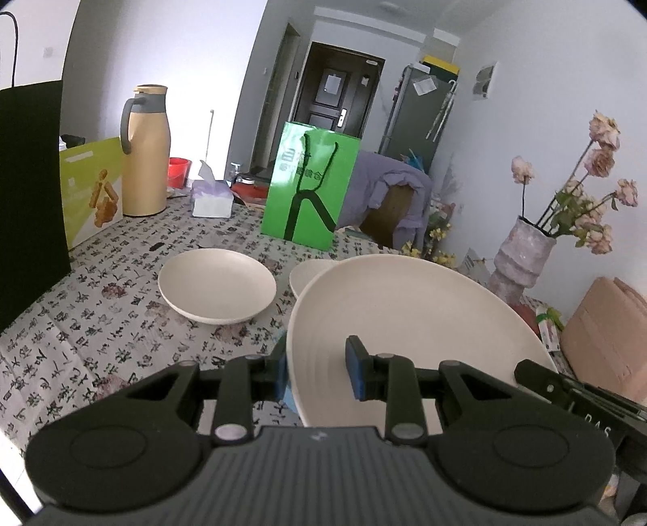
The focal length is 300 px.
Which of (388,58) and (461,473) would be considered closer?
(461,473)

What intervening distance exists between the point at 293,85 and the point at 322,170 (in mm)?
4403

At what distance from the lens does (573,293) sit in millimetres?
805

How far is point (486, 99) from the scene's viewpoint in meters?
1.851

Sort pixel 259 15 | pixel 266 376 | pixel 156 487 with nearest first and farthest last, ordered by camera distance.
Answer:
pixel 156 487, pixel 266 376, pixel 259 15

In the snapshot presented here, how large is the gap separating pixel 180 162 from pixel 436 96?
2.825 metres

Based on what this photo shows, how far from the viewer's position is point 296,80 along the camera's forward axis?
4166mm

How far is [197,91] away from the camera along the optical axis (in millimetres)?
2507

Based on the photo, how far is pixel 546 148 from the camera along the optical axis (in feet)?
3.572

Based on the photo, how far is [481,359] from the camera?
0.203 m

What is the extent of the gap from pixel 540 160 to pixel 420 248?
0.806 meters

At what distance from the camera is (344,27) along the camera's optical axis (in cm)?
377.9

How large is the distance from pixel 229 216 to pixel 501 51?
7.962 ft

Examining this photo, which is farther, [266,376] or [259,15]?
[259,15]

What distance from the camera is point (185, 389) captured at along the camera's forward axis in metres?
0.074

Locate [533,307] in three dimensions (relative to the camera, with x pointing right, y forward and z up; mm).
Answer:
(714, 826, -126)

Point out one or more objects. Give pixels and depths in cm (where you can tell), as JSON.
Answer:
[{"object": "tan thermos", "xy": [146, 150], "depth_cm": 58.1}, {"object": "black bag", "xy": [28, 194]}, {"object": "large cream plate", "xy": [404, 316], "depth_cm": 21.7}, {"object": "green paper bag", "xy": [307, 182], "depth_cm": 67.9}, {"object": "tissue box", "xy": [212, 200], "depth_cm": 72.7}, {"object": "cardboard box", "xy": [607, 336]}]

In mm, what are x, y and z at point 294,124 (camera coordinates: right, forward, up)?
(-58, 623, 327)
